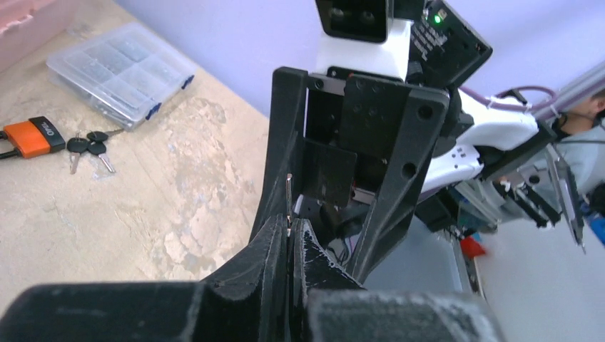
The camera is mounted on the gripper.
camera to the spot at (180, 28) distance pls The depth is 26.8 in.
For this image, determine the depth of the spot at (566, 183). I'd estimate 23.0 in.
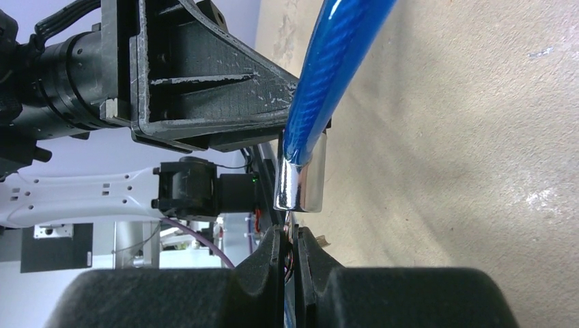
camera to the spot at (74, 158) distance pls The depth is 25.4 in.
For this image, determine the depth of the spot at (515, 81). I'd estimate 4.3 in.
